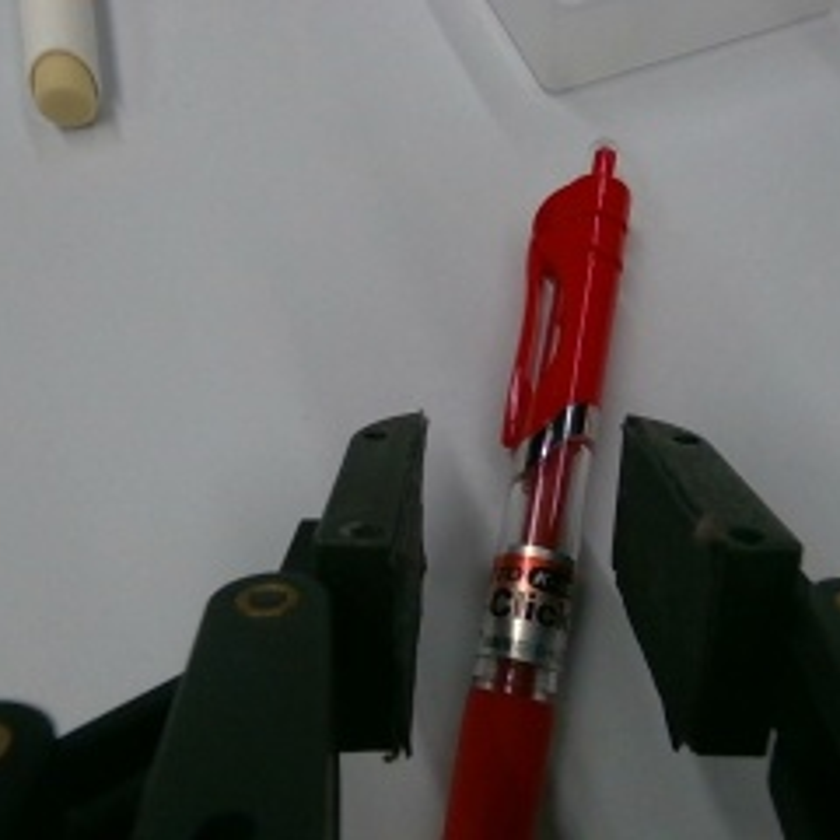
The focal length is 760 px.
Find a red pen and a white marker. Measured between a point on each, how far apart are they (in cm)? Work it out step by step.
Red pen: pixel (575, 267), depth ≈ 12.4 cm
White marker: pixel (47, 61), depth ≈ 13.6 cm
Offset in the image plane ≈ 10.1 cm
Depth offset = 13.6 − 12.4 = 1.2 cm
Straight-line distance = √(offset in the image plane² + depth offset²) = √(10.1² + 1.2²) = 10.2 cm
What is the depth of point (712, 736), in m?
0.073
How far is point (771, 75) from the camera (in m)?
0.155
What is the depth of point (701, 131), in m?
0.149
